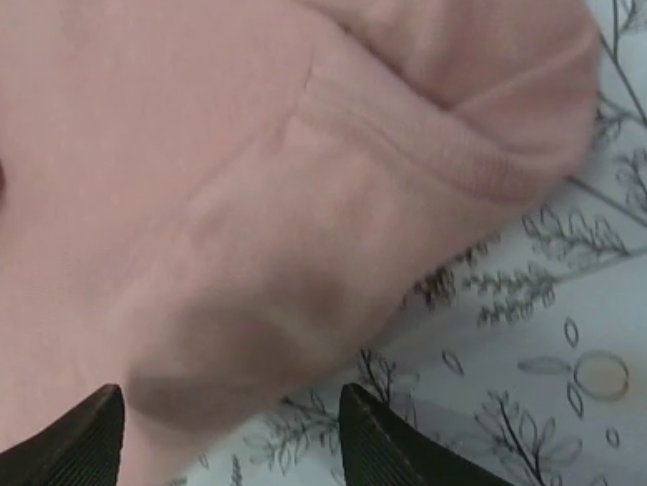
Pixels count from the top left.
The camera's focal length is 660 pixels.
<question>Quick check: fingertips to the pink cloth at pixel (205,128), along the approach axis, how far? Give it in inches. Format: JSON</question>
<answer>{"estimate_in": 2.0}</answer>
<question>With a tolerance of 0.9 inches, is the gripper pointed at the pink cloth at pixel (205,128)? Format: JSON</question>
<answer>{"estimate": false}</answer>
